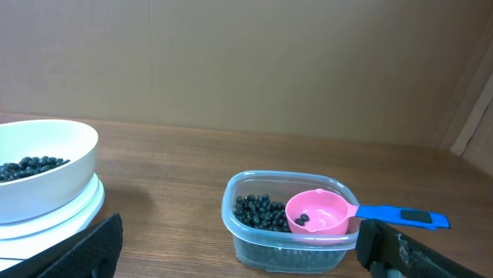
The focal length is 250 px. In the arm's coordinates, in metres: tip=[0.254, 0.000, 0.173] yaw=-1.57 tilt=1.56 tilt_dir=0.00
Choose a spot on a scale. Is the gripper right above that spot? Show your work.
Scale: pixel (29, 235)
Going straight down, the gripper lands: below the picture
Offset right in the picture ≈ -0.222 m
Offset up in the picture ≈ 0.127 m
Picture right, in the arm's axes = (cos(yaw), sin(yaw)) = (cos(-1.57), sin(-1.57)) = (0.001, -1.000)
Picture up, in the arm's axes = (-sin(yaw), cos(yaw)) = (1.000, 0.001)
Move = offset right * picture right + offset up * picture up = -0.222 * (0.001, -1.000) + 0.127 * (1.000, 0.001) = (0.127, 0.222) m
New position = tip + move = (0.254, 0.000) + (0.127, 0.222) = (0.381, 0.222) m
Distance to move = sqrt(0.127^2 + 0.222^2) = 0.256 m
Lined up (within 0.02 m)? 0.256 >= 0.02, so no
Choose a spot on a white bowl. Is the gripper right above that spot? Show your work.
White bowl: pixel (58, 138)
Going straight down, the gripper lands: below the picture
Offset right in the picture ≈ -0.268 m
Offset up in the picture ≈ 0.259 m
Picture right, in the arm's axes = (cos(yaw), sin(yaw)) = (cos(-1.57), sin(-1.57)) = (0.001, -1.000)
Picture up, in the arm's axes = (-sin(yaw), cos(yaw)) = (1.000, 0.001)
Move = offset right * picture right + offset up * picture up = -0.268 * (0.001, -1.000) + 0.259 * (1.000, 0.001) = (0.259, 0.268) m
New position = tip + move = (0.254, 0.000) + (0.259, 0.268) = (0.513, 0.268) m
Distance to move = sqrt(0.259^2 + 0.268^2) = 0.373 m
Lined up (within 0.02 m)? 0.373 >= 0.02, so no
